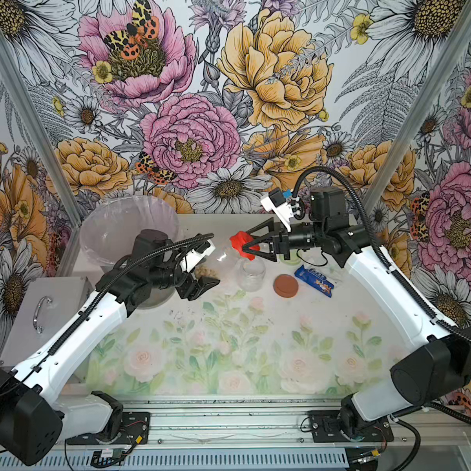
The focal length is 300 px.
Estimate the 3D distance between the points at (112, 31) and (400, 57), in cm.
78.6
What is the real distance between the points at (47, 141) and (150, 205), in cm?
44.0
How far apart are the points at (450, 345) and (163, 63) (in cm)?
91.6
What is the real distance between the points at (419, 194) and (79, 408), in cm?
109.1
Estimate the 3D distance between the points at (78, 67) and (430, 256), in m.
1.167
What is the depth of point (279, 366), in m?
0.854
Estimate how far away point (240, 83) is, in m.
0.879
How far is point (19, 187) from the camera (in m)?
0.897
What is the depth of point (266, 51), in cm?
81.5
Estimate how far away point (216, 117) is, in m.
0.953
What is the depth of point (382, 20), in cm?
76.7
